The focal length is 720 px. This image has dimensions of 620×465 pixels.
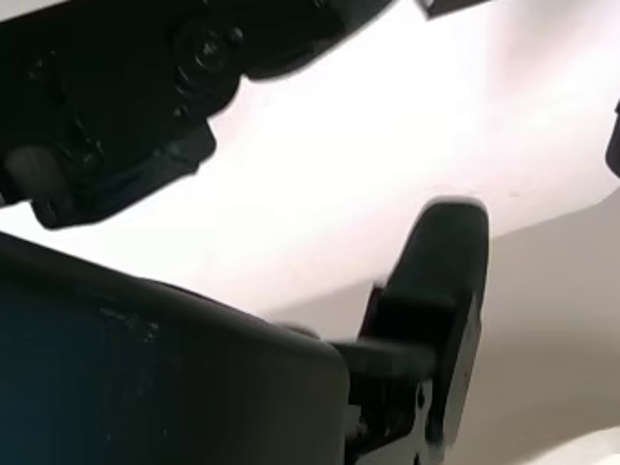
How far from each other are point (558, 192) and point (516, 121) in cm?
34.3

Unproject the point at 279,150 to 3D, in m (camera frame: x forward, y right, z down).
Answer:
(0.448, -0.019, -0.052)

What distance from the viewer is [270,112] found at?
40.0cm

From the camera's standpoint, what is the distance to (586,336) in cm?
114.8

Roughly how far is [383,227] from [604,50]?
0.879ft

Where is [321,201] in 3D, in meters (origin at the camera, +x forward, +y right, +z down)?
(0.569, 0.009, -0.025)

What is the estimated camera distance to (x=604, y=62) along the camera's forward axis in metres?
0.56

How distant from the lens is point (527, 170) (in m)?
0.74

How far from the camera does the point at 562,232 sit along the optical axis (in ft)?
3.89

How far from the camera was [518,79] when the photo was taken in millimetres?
512

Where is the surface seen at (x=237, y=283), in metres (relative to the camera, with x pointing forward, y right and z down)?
(0.672, -0.067, 0.046)

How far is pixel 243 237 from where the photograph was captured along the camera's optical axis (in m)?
0.57

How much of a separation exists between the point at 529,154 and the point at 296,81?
0.39 m

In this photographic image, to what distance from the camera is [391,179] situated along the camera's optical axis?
0.59 m

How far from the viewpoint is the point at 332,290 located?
2.825 ft
